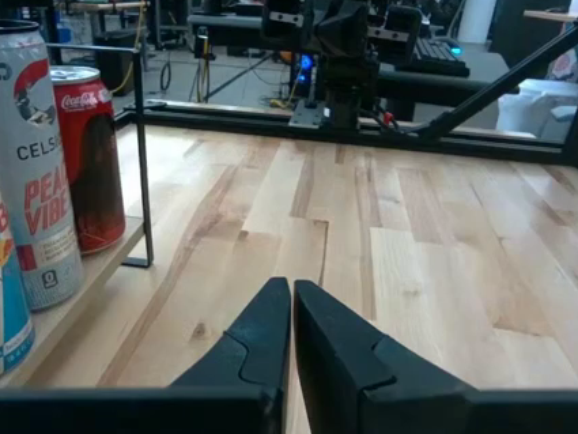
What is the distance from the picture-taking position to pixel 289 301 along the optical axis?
0.09 metres

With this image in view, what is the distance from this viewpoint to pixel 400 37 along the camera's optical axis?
520mm

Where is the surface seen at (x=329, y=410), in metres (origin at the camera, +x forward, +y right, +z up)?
(0.075, 0.007, -0.033)

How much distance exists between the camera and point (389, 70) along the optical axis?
3.336 ft

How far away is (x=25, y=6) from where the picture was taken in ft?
12.79

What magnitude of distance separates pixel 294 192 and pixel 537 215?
28.9 centimetres

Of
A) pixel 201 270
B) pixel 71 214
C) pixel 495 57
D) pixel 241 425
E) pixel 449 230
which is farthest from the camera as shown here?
pixel 495 57

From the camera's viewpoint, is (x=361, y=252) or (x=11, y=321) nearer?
(x=11, y=321)

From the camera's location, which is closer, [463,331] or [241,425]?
[241,425]

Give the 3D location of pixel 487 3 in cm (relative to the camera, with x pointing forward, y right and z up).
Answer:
(365.8, 157.8, 170.8)

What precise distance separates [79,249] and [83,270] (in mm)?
15

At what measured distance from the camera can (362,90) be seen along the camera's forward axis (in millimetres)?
715

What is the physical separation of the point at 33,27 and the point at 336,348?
222 mm

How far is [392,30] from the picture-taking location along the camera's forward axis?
20.52 inches

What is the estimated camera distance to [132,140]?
2.218 feet

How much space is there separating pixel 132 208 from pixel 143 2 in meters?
5.07

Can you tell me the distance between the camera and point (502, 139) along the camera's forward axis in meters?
0.77

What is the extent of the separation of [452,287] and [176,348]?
0.791 ft

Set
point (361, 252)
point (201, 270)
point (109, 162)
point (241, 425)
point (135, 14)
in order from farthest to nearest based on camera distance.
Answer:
1. point (135, 14)
2. point (361, 252)
3. point (201, 270)
4. point (109, 162)
5. point (241, 425)

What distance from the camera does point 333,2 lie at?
0.51m

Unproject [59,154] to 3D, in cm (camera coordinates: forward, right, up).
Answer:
(23.6, -12.9, 3.5)

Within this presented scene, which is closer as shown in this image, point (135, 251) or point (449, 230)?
point (135, 251)

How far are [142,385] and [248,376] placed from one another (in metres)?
0.24
